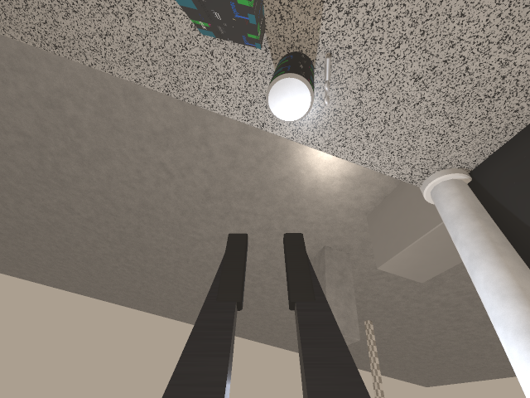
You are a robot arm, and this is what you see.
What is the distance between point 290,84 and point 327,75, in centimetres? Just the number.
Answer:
12.7
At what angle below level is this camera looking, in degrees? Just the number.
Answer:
45
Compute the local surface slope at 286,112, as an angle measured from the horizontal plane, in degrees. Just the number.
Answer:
0
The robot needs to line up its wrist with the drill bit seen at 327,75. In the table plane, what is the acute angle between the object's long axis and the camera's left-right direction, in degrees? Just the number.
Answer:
82
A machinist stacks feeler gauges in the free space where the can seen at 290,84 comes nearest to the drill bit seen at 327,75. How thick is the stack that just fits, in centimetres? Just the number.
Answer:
1.7
